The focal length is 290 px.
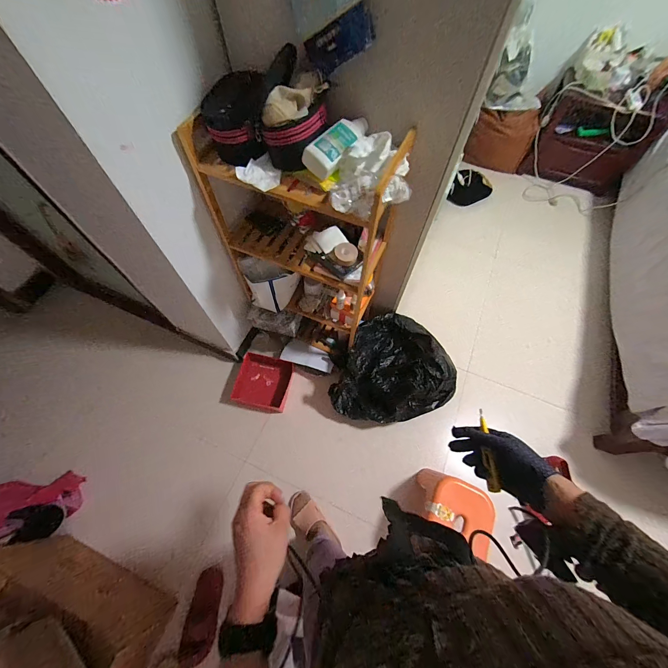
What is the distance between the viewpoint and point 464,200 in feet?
7.652

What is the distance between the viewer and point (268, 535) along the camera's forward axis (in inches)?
15.04

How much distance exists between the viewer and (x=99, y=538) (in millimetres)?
1329

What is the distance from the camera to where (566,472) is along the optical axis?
1.250 m

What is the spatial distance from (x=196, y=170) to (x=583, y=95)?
258.1 centimetres

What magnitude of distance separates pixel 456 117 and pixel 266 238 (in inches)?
27.94

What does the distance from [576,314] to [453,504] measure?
1.607 m

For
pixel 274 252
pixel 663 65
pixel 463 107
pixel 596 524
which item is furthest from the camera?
pixel 663 65

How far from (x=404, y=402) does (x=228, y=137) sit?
1.170 m

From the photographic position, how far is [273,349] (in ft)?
5.152

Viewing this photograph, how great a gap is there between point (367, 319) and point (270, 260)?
0.599 metres

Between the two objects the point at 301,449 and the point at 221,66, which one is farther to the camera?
the point at 301,449

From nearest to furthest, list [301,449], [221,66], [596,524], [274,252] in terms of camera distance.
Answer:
[596,524]
[221,66]
[274,252]
[301,449]

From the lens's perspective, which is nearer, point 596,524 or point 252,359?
point 596,524

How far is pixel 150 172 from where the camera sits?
27.70 inches

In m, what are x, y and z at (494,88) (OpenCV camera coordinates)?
(1.113, -1.697, 2.036)

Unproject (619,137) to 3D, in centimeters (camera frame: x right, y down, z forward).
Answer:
(187.8, -129.4, 193.3)

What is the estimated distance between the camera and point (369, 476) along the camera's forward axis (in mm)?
1441

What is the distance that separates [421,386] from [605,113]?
2.251m

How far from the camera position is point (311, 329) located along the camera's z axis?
1.600 metres

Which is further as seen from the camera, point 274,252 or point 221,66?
point 274,252

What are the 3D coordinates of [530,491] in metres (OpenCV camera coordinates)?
(0.283, 0.227, 0.422)

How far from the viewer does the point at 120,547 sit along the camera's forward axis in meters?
1.329
